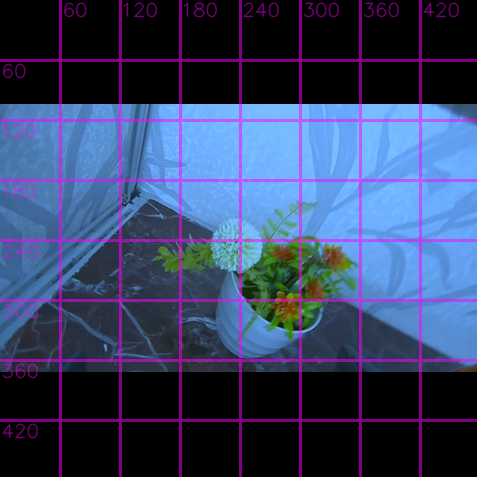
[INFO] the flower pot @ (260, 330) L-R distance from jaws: right 59 mm
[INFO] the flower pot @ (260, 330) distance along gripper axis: 142 mm
